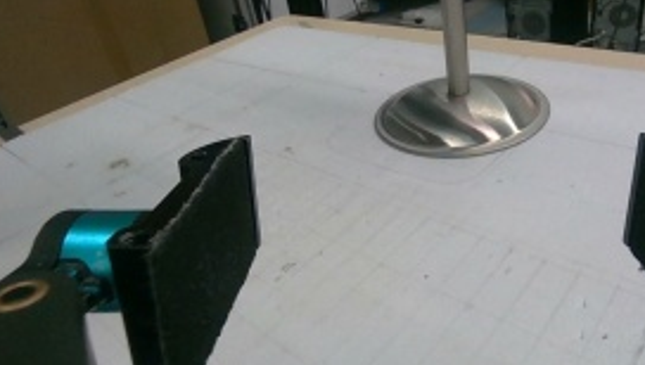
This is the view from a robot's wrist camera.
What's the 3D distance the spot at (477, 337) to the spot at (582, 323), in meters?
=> 0.050 m
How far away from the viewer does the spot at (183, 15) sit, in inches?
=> 77.8 in
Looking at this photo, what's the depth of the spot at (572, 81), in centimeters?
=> 43.3 cm
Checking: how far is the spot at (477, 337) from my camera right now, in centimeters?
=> 24.4 cm
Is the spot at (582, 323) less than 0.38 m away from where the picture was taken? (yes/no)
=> Yes
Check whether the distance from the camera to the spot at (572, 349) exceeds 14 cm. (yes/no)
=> Yes
